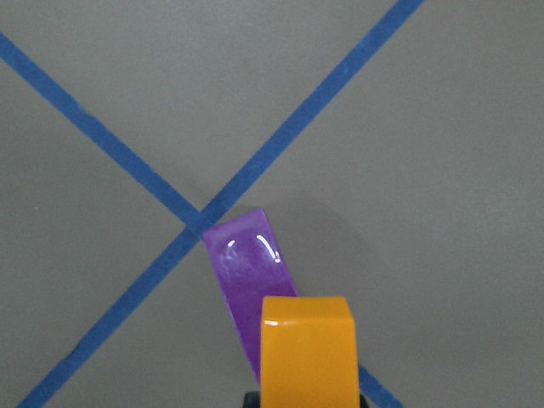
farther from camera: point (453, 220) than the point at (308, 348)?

yep

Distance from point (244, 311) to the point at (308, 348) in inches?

1.6

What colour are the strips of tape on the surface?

Blue

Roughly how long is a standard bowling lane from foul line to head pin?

About 18 metres (60 feet)

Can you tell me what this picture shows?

A glossy purple block and an orange block are seen from above on a grey surface marked with crossing strips of blue tape.

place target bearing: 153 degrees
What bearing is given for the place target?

The place target bearing is 153 degrees.

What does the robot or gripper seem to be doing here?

Handling or stacking blocks

